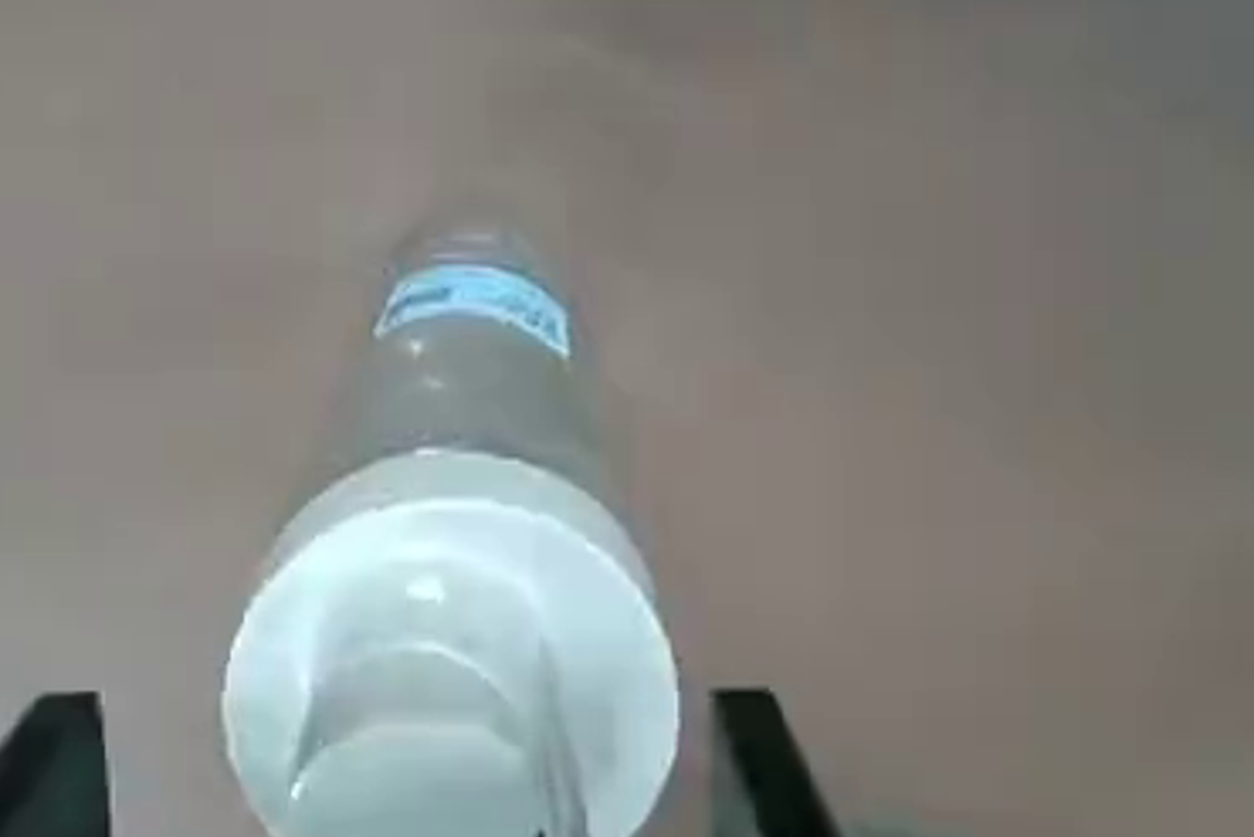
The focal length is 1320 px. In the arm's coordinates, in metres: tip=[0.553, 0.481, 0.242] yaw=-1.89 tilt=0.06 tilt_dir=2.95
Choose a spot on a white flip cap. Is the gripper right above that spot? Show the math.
White flip cap: pixel (449, 753)
Going straight down, the gripper lands at: (417, 722)
Offset right in the picture: about 0.004 m
Offset up in the picture: about 0.008 m, after correcting for the viewing angle (in raw pixels, the point is below the landing spot)
Picture right, in the arm's axes = (cos(yaw), sin(yaw)) = (cos(-1.89), sin(-1.89)) = (-0.314, -0.949)
Picture up, in the arm's axes = (-sin(yaw), cos(yaw)) = (0.949, -0.314)
Move = offset right * picture right + offset up * picture up = 0.004 * (-0.314, -0.949) + 0.008 * (0.949, -0.314) = (0.006, -0.006) m
New position = tip + move = (0.553, 0.481) + (0.006, -0.006) = (0.559, 0.475) m
Distance to move = sqrt(0.006^2 + (-0.006)^2) = 0.008 m
Lined up (within 0.02 m)? 0.008 < 0.02, so yes
